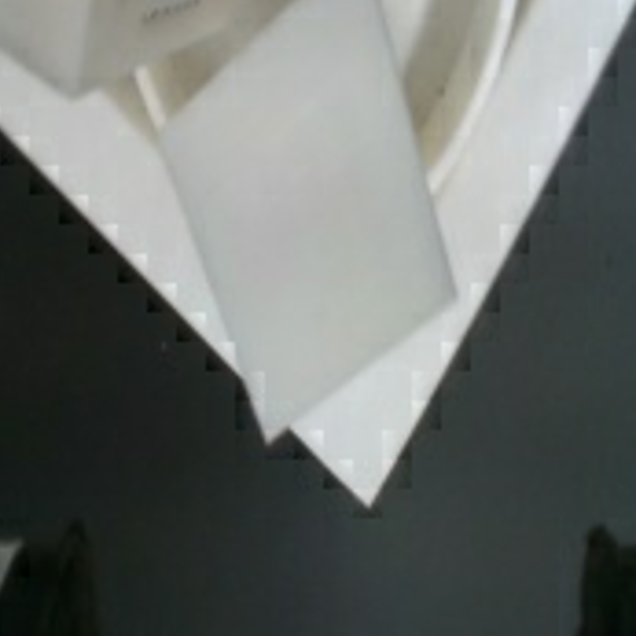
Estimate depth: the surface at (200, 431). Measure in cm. Roughly 20.6 cm.
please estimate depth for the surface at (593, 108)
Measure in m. Its depth is about 0.179 m.
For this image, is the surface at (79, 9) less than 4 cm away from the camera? No
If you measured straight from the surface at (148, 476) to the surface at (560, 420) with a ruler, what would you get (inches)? approx 5.8 in
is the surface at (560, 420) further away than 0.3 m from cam No
